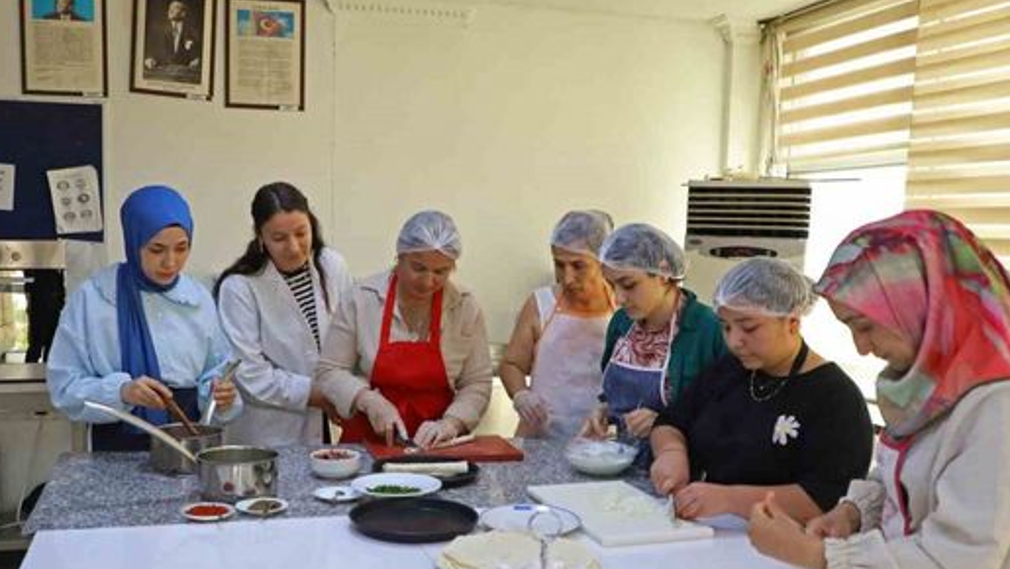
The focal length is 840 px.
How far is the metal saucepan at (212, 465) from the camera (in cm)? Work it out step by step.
Edge pixels: (86, 407), (277, 459)
Actual size ≈ 39.1 cm
Size in pixels = √((277 − 86)² + (459 − 407)²) = 198 px
Depth = focal length × actual size ÷ size in pixels = 840 × 39.1 ÷ 198 = 165.9 cm
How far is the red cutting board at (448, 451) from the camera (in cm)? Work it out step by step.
Edge pixels: (367, 449), (522, 449)
Actual size ≈ 37.6 cm
Size in pixels = 522 − 367 = 155 px
Depth = focal length × actual size ÷ size in pixels = 840 × 37.6 ÷ 155 = 203.8 cm
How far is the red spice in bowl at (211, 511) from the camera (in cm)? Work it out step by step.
Edge pixels: (181, 511), (235, 511)
Actual size ≈ 10.1 cm
Size in pixels = 235 − 181 = 54 px
Depth = focal length × actual size ÷ size in pixels = 840 × 10.1 ÷ 54 = 157.1 cm
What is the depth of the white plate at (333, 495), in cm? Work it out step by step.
Edge pixels: (313, 495), (358, 493)
Actual size ≈ 9.4 cm
Size in pixels = √((358 − 313)² + (495 − 493)²) = 45 px
Depth = focal length × actual size ÷ size in pixels = 840 × 9.4 ÷ 45 = 175.5 cm
